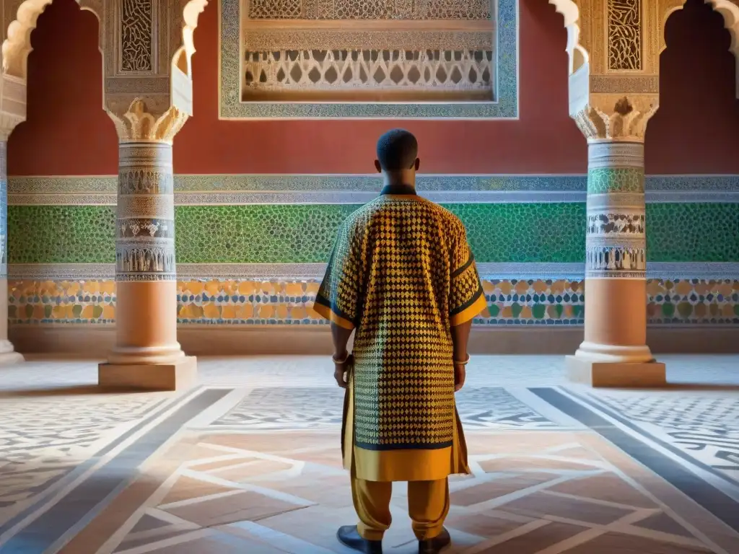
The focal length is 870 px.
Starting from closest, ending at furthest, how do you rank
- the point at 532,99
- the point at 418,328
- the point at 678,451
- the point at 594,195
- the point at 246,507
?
the point at 418,328 → the point at 246,507 → the point at 678,451 → the point at 594,195 → the point at 532,99

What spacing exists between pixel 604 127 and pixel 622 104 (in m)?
0.22

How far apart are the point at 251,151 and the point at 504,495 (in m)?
6.50

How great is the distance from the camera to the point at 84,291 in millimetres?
9430

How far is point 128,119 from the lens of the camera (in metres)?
6.63

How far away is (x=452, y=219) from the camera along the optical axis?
2.82 meters

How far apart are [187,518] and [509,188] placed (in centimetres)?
675

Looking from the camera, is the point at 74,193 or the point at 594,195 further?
the point at 74,193

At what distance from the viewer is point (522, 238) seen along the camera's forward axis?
9.33 meters

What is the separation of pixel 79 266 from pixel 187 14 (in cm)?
379

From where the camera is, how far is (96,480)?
12.2ft

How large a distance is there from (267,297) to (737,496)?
6536mm

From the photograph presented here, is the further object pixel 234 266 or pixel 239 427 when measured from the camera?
pixel 234 266

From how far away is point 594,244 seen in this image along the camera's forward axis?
274 inches

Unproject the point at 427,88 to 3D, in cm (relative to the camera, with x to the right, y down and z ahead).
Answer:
(63, -205, 948)

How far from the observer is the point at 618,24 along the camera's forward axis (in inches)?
265

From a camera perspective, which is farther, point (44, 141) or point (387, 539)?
point (44, 141)

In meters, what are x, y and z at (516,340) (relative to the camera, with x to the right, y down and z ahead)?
(1.57, 0.68, 9.32)

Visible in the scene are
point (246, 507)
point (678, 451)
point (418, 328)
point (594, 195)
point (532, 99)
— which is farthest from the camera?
point (532, 99)

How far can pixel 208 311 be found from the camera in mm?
9430

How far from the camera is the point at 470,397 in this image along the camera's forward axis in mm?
6242

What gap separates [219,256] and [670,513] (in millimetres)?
6869

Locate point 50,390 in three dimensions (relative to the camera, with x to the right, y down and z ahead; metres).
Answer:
(-2.38, 0.85, 6.52)
